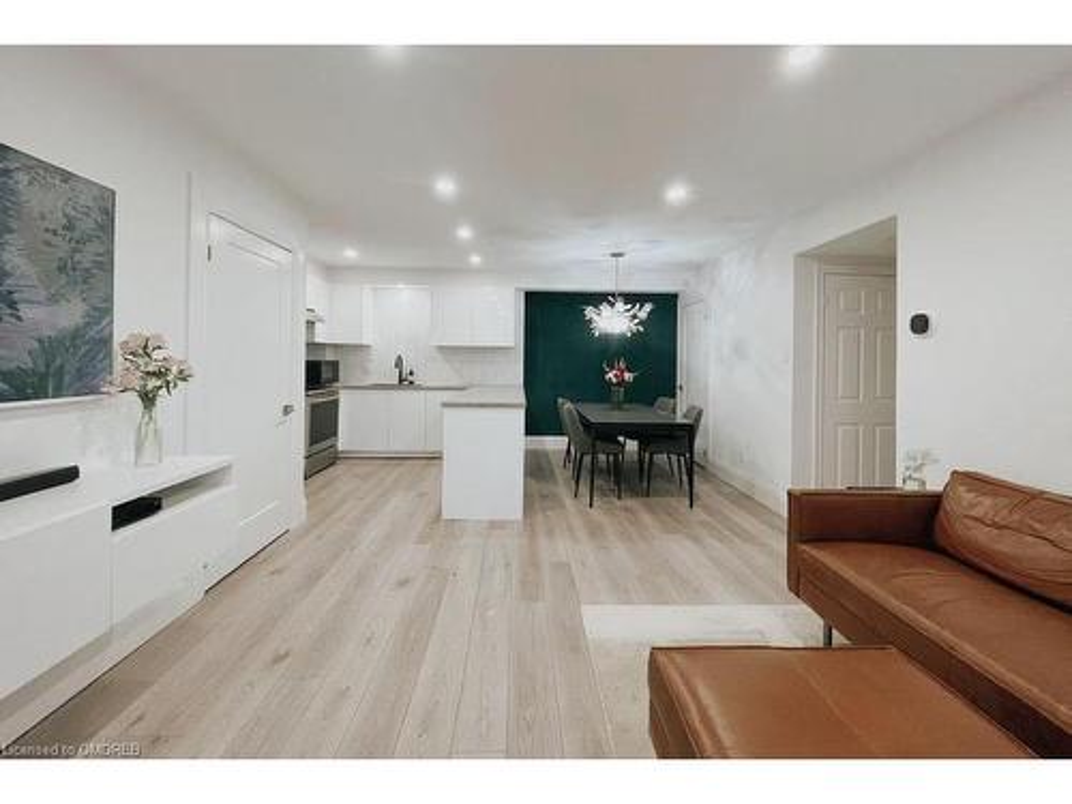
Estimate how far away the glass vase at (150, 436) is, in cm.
219.3
